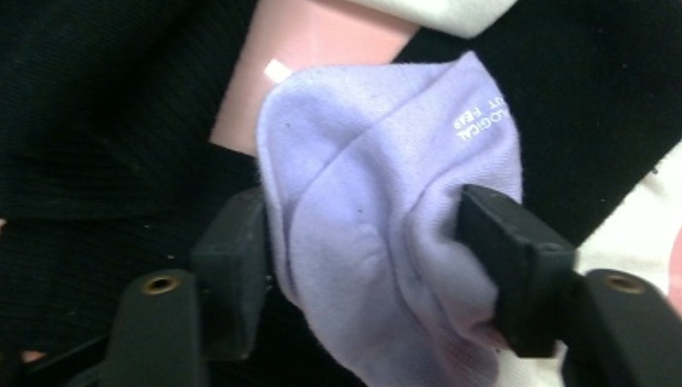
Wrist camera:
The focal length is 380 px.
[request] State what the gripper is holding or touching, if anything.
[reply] The gripper's jaws are closing around a piece of lilac fabric that looks like a sock.
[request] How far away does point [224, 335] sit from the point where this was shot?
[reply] 7.0 centimetres
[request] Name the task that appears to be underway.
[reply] Picking up or sorting fabric items
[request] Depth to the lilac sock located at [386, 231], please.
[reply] 9.4 centimetres
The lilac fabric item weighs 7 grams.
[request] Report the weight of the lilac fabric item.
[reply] The lilac fabric item weighs 7 grams.
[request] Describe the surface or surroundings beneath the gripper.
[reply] Black fabric with other cloth items around
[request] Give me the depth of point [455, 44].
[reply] 10.2 centimetres
